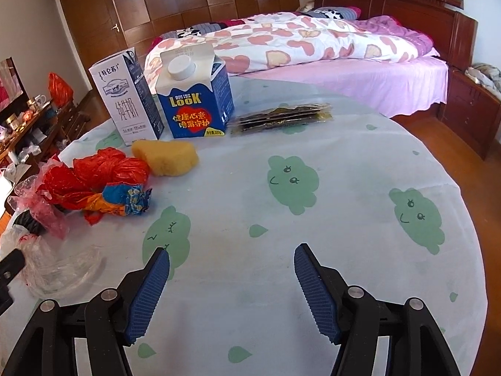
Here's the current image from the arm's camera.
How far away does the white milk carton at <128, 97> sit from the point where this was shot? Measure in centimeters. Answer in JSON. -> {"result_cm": 25.0}
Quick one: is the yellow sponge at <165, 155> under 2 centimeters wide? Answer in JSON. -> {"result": false}
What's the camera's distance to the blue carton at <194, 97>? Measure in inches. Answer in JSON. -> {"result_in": 9.7}
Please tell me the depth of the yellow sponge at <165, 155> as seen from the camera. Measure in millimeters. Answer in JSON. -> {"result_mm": 219}
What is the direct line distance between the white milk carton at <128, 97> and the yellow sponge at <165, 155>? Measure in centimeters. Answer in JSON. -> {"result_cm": 10.9}
